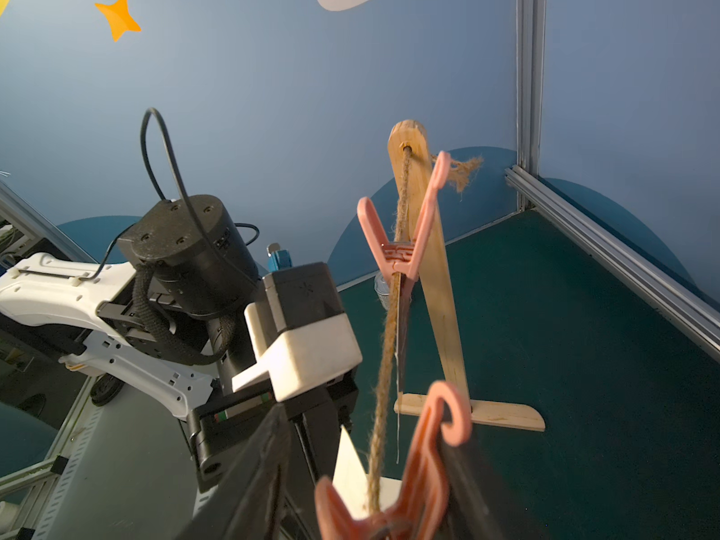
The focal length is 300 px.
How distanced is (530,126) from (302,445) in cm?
70.7

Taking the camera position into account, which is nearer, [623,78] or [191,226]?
[191,226]

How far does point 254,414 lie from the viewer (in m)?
0.166

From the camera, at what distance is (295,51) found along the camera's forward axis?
49.0cm

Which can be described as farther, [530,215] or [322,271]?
[530,215]

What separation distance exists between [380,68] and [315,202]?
275mm

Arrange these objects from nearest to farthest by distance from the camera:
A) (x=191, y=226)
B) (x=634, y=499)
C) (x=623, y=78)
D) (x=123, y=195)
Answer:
1. (x=191, y=226)
2. (x=634, y=499)
3. (x=623, y=78)
4. (x=123, y=195)

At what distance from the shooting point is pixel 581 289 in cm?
58.6

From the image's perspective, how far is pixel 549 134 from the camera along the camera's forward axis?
2.012 ft

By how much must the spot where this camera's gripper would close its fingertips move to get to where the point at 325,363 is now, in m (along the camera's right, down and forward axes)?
(-0.012, -0.010, 0.028)

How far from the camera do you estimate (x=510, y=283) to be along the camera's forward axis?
2.118 feet

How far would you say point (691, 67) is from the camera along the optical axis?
34.7cm

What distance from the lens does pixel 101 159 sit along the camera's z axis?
0.534 metres

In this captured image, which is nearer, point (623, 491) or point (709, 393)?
point (623, 491)

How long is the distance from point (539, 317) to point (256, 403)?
0.568 metres

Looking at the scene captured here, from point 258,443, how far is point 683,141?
573mm

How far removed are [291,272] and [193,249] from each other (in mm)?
80

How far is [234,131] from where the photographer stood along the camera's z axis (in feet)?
1.792

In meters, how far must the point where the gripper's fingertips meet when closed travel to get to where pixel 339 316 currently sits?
0.048

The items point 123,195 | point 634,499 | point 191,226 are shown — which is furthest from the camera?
point 123,195

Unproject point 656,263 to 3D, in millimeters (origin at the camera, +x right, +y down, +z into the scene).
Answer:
(478, -9, 499)

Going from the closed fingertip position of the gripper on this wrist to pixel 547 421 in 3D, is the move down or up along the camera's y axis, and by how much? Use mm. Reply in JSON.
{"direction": "down", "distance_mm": 166}

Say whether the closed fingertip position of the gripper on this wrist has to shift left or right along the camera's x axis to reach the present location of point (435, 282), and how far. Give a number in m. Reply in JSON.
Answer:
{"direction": "right", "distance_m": 0.074}

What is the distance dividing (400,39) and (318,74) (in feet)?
0.503

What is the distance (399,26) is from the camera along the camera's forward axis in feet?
1.630

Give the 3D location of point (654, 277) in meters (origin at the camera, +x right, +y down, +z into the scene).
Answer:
(0.454, 0.010, 0.479)

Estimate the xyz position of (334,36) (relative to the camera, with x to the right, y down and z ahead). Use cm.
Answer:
(-4.3, -36.6, 48.8)
